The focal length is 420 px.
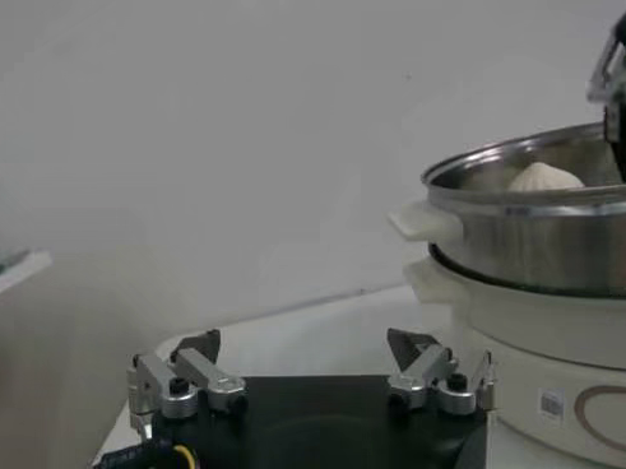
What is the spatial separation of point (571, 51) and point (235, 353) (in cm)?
66.9

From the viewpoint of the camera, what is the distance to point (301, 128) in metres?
0.648

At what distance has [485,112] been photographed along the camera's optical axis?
2.170 feet

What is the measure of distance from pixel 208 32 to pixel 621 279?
57.7cm

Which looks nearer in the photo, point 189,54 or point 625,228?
point 625,228

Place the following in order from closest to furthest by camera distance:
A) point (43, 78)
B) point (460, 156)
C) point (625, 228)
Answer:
point (625, 228) < point (460, 156) < point (43, 78)

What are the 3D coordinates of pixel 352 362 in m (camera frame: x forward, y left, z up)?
(0.532, -0.049, -0.162)

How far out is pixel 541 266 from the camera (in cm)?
29.8

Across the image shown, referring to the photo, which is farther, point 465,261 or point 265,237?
point 265,237

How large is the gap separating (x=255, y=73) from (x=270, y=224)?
23.4 cm

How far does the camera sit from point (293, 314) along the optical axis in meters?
0.698

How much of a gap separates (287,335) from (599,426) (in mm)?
402

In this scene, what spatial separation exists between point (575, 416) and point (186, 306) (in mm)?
568

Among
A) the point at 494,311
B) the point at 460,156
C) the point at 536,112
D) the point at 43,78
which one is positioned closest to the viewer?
the point at 494,311

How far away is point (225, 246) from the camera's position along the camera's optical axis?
68.7cm

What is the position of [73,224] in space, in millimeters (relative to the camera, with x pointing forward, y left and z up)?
(658, 394, 16)

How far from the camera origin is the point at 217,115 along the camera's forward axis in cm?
63.3

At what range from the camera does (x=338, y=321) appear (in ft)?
2.104

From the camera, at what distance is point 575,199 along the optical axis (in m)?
0.269

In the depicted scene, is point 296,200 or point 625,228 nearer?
point 625,228

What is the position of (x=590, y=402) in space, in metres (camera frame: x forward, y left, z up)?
(0.307, -0.196, -0.118)

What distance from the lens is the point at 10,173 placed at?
63.0cm

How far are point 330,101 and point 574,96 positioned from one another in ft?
1.219
